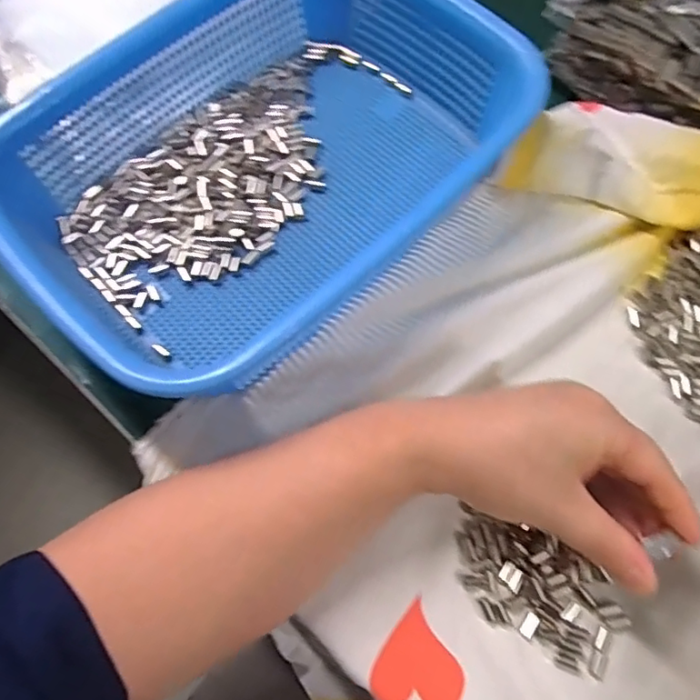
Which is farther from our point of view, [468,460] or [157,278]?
[157,278]

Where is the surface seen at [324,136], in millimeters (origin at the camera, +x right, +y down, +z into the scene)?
(-17, -143, 371)

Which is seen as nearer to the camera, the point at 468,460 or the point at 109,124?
the point at 468,460

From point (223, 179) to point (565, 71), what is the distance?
245 mm

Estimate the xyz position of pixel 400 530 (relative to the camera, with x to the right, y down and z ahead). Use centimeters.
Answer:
(2.6, 9.4, 29.2)

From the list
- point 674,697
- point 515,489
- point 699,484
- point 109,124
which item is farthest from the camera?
point 109,124

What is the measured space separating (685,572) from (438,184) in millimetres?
259

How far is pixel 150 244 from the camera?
1.118ft

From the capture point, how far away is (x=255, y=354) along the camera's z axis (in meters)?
0.245

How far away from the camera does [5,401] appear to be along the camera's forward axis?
1.241 meters

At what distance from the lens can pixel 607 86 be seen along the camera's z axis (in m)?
0.371

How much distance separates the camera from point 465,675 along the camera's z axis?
10.60 inches

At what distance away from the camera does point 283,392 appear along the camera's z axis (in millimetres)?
311

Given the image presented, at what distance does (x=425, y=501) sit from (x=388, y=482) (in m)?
0.061

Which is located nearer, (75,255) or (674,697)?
(674,697)

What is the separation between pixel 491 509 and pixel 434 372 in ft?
0.311

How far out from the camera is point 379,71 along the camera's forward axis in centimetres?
39.2

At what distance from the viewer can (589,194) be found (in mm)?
352

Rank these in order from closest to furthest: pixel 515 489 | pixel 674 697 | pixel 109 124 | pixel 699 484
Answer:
pixel 515 489 → pixel 674 697 → pixel 699 484 → pixel 109 124

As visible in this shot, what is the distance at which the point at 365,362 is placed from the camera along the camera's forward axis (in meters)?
0.313

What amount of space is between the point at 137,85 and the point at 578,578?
37.0 centimetres

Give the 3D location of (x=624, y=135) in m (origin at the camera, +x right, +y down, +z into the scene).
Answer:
(0.170, -0.133, 0.348)

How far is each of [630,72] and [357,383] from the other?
10.41 inches
